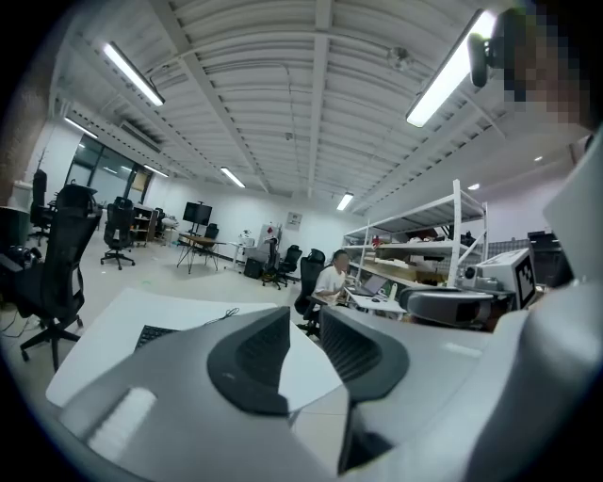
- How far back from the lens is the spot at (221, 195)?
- Approximately 189.1 in.
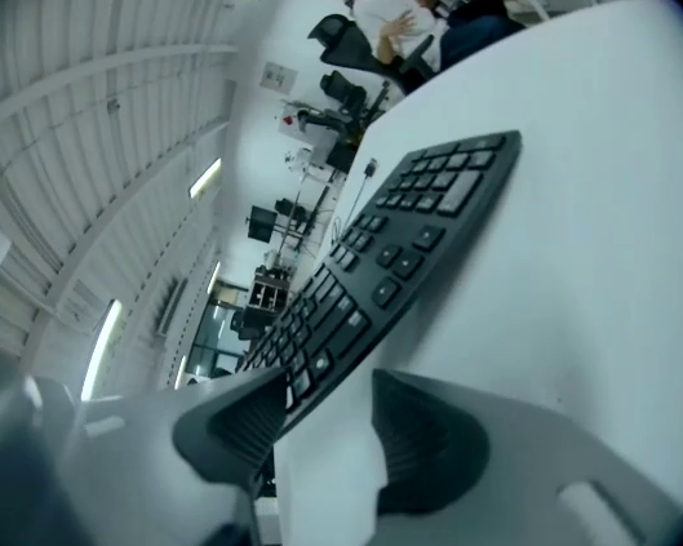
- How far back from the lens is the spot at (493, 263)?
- Approximately 4.0 in.
